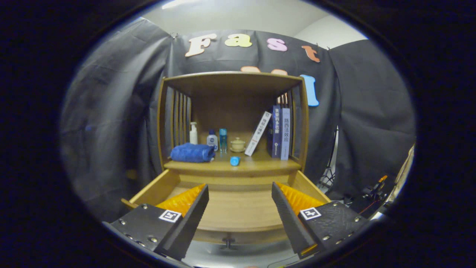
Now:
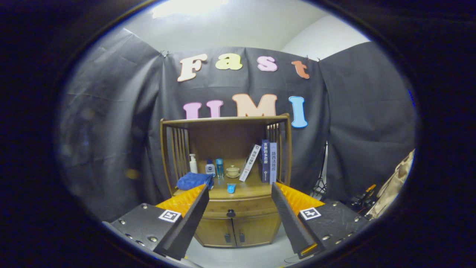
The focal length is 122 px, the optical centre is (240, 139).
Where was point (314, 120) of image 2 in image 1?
[326, 101]
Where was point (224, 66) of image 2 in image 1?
[233, 43]
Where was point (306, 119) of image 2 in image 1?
[318, 99]
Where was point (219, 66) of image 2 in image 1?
[228, 43]
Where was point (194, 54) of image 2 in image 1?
[203, 34]
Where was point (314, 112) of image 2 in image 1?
[325, 94]
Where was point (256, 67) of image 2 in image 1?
[266, 47]
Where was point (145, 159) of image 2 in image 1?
[143, 133]
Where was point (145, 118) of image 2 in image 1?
[149, 91]
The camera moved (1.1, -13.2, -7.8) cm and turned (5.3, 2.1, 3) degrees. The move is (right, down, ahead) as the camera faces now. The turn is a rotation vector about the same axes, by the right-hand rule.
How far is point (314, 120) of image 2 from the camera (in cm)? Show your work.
Same point in image 1: (326, 101)
Lens distortion: too large to triangulate
Estimated depth ≈ 92.6 cm
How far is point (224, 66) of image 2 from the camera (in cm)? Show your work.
Same point in image 1: (233, 43)
Lens distortion: too large to triangulate
Estimated depth ≈ 90.0 cm
